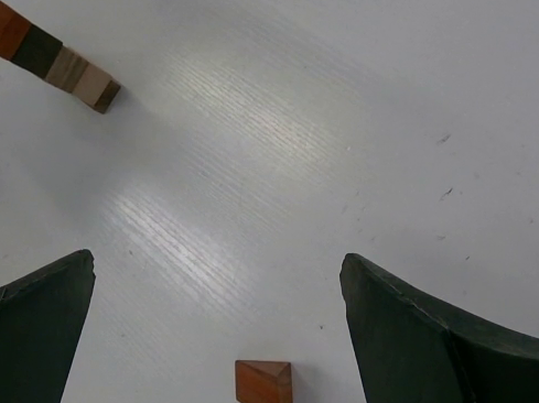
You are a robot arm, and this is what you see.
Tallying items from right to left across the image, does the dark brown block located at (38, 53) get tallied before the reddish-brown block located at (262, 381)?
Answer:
no
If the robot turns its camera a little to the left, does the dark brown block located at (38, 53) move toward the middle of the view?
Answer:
yes
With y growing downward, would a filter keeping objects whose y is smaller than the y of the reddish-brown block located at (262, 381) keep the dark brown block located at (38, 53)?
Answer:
yes
